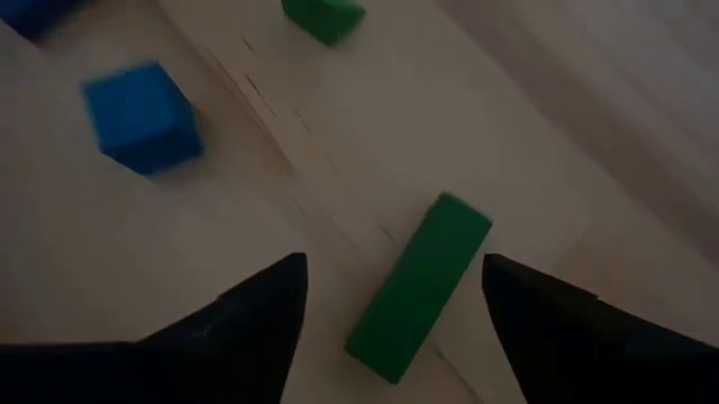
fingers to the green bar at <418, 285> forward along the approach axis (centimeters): 2.8
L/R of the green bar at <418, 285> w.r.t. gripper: right
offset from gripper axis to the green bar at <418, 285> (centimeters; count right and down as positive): [1.1, 2.5]
